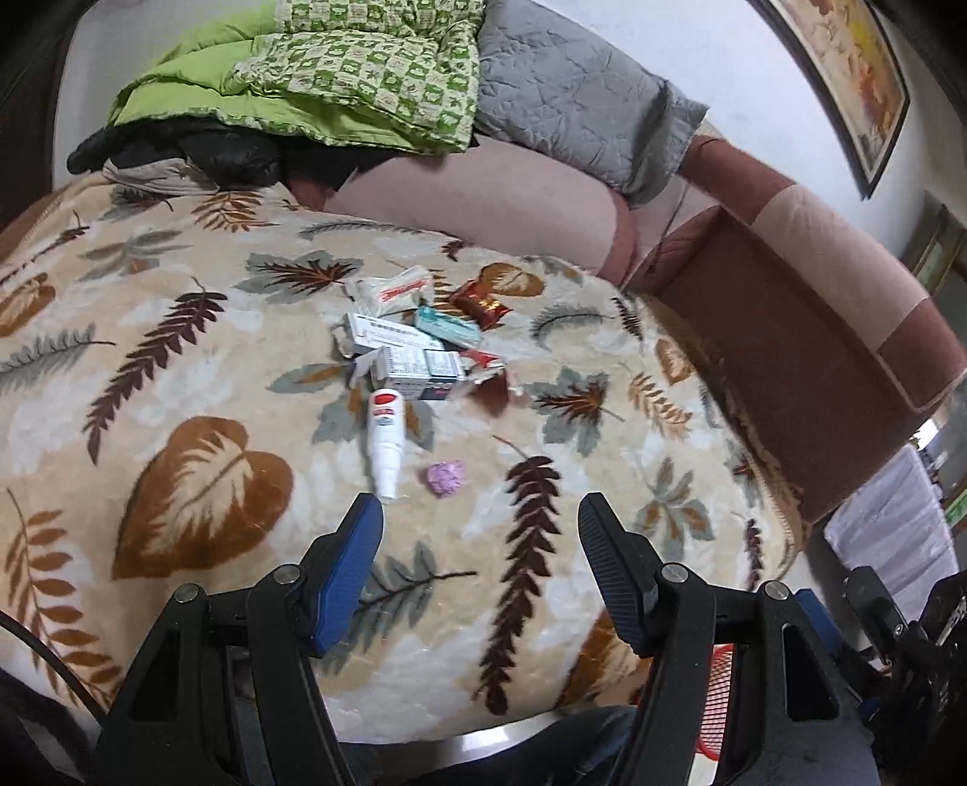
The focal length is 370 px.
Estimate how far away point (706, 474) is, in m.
0.460
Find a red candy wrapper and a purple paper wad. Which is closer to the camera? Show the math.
Red candy wrapper: at (481, 303), depth ~ 46.8 cm
Purple paper wad: at (446, 478), depth ~ 27.8 cm
Depths: 27.8 < 46.8
Closer to the camera: purple paper wad
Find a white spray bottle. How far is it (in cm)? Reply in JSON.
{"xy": [387, 443], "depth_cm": 27.2}
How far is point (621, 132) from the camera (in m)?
0.683
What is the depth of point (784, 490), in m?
0.521
